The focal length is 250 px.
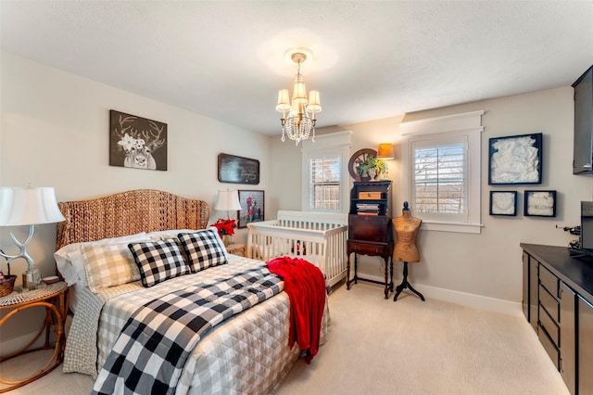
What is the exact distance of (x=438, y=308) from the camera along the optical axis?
9.93ft

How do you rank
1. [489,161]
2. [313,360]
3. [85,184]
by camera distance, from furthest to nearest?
[489,161]
[85,184]
[313,360]

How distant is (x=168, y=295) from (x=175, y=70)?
6.34ft

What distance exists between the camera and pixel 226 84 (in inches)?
102

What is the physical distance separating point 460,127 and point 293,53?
2.41m

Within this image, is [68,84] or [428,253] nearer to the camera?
[68,84]

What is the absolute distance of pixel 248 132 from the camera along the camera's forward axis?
4363mm

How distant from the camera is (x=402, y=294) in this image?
11.2ft

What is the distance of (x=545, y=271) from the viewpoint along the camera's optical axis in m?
2.09

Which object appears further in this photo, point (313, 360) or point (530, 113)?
point (530, 113)

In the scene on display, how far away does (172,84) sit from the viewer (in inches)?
103

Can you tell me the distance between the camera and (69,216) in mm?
2275

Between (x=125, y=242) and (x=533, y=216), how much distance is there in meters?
4.22

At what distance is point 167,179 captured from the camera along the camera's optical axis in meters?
3.17

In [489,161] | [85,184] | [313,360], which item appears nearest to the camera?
[313,360]

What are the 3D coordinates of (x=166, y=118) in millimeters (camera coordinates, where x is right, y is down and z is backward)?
(-1629, -991, -3154)

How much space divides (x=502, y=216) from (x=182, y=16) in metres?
3.68

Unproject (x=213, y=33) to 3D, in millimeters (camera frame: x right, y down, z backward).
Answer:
(-579, -1143, -1762)

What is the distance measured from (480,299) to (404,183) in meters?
1.67

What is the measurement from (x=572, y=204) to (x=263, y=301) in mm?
3267

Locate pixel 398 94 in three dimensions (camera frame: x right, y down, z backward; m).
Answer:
(1.14, -1.15, -2.82)

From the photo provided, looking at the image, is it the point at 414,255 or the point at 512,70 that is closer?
the point at 512,70

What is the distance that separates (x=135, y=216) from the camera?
279 cm
